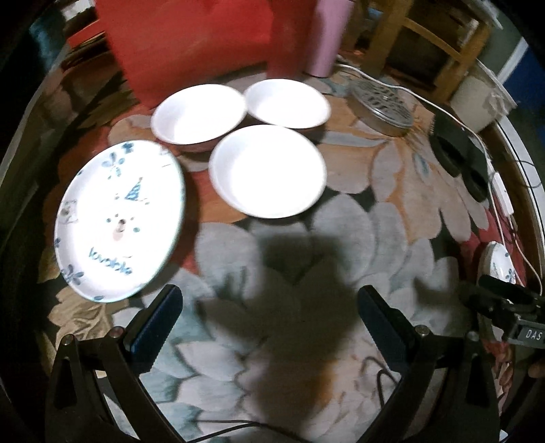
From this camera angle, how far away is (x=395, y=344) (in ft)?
0.21

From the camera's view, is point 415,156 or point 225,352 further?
point 415,156

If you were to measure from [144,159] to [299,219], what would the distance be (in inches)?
7.83

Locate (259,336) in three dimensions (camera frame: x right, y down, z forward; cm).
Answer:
(-1.2, 10.6, 18.5)

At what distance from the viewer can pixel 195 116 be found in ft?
0.78

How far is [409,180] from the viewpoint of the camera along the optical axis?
0.901ft

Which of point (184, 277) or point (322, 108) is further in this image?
point (322, 108)

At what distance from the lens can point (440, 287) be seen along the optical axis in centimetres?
22.0

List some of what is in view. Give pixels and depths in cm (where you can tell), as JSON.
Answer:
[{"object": "red box", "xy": [191, 44]}, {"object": "perforated metal lid", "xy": [382, 106], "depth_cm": 28.0}, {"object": "floral tablecloth", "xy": [402, 177], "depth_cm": 27.4}, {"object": "white cable", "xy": [477, 136]}, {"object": "pink cylinder", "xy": [327, 37]}]

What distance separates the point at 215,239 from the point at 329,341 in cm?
16.0

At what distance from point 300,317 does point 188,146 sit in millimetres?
208

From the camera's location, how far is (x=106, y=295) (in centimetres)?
14.8

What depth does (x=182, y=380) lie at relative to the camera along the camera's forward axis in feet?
0.52

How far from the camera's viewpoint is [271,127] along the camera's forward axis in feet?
0.69

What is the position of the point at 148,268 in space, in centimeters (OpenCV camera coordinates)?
(-12.0, 4.0, 17.8)

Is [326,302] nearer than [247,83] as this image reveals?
Yes

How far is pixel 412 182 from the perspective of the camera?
0.28 meters

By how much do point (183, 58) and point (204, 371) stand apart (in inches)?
15.61
